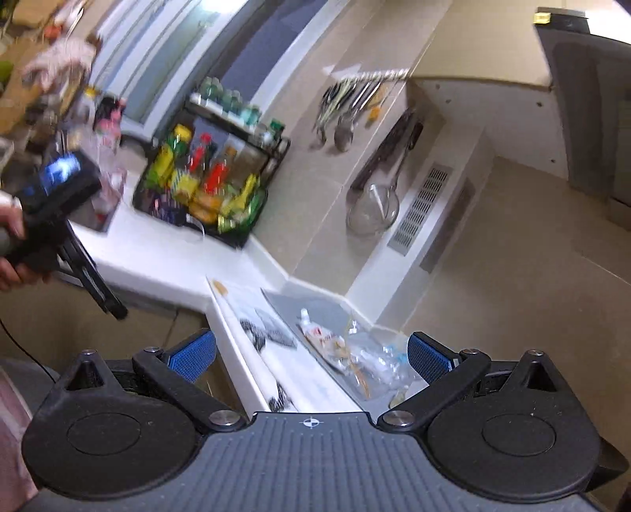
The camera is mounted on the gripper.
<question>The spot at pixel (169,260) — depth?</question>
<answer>The depth is 0.602 m.</answer>
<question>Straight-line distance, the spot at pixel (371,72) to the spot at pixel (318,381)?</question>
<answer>Approximately 0.930 m.</answer>
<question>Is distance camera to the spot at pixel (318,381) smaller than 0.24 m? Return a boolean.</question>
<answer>false</answer>
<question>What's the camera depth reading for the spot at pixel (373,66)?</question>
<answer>0.830 m or so.</answer>
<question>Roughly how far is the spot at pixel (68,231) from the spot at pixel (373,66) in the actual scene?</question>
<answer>Close to 0.998 m.</answer>
